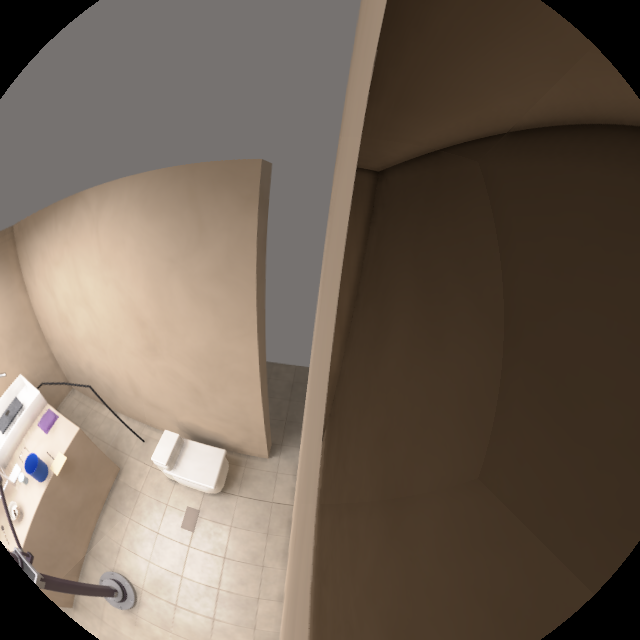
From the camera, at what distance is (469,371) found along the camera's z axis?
0.701 ft

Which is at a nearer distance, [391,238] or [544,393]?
[544,393]

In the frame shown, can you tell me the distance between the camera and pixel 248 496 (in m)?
1.53

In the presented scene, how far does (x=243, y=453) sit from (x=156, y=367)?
3.764 feet

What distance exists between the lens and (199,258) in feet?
3.10

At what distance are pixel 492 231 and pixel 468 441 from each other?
22.0 centimetres

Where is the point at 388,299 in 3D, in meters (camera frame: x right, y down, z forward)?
(0.167, -0.050, 0.554)

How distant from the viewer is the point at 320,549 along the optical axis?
2.744 feet

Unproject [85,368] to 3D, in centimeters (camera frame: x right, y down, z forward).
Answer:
(-242.3, 50.1, 151.1)

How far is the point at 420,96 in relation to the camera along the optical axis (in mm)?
133

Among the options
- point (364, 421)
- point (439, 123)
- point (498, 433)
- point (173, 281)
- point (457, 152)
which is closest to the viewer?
point (498, 433)

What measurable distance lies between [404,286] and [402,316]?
0.06 metres

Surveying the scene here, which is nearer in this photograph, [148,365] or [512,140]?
[512,140]

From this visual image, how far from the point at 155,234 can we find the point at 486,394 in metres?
1.28

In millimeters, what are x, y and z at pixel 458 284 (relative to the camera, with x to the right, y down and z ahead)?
(173, -44, 255)

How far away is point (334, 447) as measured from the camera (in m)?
1.05

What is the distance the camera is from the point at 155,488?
1331 millimetres

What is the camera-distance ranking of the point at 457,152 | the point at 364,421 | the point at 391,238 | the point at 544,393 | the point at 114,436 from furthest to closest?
the point at 114,436 > the point at 364,421 > the point at 391,238 > the point at 457,152 > the point at 544,393

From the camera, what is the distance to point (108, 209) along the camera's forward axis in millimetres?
788

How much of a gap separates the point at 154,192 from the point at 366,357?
3.756 ft

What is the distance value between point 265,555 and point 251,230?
2166 mm

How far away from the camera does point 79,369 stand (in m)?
1.55

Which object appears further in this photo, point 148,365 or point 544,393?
point 148,365
